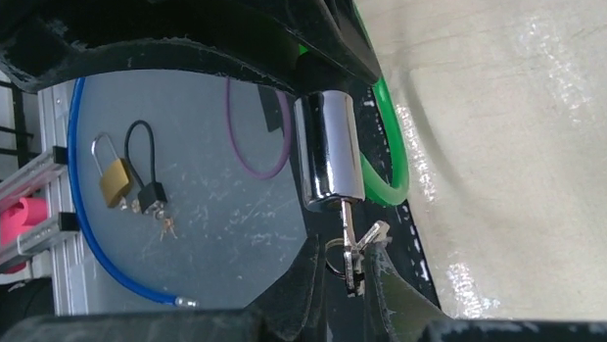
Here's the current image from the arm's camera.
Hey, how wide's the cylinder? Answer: 0.8 inches
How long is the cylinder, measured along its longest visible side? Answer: 1.6 inches
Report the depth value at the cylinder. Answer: 5.9 inches
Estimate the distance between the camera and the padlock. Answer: 22.9 inches
